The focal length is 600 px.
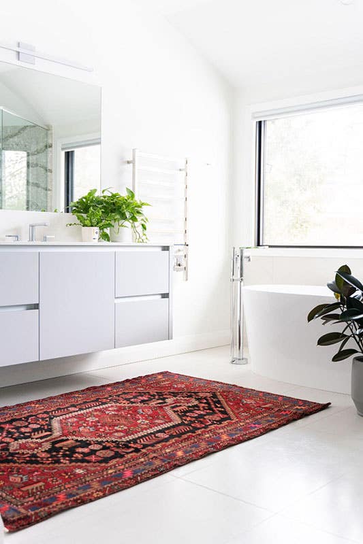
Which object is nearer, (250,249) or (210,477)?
(210,477)

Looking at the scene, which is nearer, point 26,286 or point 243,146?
point 26,286

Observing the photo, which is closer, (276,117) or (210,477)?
(210,477)

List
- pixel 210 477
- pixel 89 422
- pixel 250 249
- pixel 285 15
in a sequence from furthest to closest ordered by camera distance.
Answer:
pixel 250 249
pixel 285 15
pixel 89 422
pixel 210 477

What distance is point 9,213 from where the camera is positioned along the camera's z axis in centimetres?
382

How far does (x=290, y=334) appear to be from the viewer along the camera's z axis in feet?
13.0

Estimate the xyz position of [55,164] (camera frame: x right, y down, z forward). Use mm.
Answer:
(-848, -722, 4047)

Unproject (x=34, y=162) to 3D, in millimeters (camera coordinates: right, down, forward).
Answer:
(-963, -716, 3938)

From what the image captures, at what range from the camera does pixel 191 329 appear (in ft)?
17.2

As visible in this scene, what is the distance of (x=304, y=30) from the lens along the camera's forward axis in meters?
4.69

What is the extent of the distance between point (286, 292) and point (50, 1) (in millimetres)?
2593

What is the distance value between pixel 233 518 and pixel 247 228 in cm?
383

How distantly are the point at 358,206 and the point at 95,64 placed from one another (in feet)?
7.82

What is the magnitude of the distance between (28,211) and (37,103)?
0.71 metres

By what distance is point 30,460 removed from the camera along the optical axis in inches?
98.0

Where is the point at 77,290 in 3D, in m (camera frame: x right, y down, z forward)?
(-0.62, 0.11, 3.62)

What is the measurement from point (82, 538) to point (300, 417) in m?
1.61

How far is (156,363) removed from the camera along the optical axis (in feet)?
15.3

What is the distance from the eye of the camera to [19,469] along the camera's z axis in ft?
7.81

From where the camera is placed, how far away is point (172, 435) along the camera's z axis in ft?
9.27

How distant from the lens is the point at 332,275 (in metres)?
4.96

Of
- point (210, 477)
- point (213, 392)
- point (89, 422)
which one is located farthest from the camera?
point (213, 392)

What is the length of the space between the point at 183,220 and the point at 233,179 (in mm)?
868
